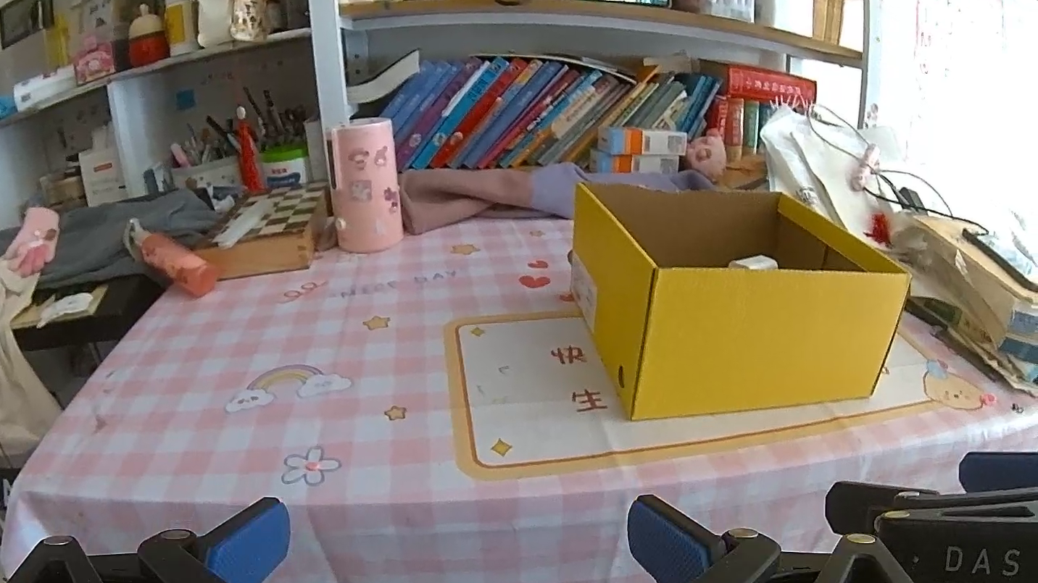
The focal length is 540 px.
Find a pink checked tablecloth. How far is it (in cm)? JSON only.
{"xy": [343, 371], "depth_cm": 44.1}
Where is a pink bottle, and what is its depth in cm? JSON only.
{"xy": [172, 256], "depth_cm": 57.4}
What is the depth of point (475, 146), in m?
0.842
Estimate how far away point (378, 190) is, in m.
0.629
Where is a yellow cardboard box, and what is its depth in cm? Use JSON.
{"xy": [756, 328], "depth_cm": 32.9}
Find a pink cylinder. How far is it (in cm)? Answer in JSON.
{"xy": [366, 194], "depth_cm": 62.6}
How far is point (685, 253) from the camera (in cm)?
52.1
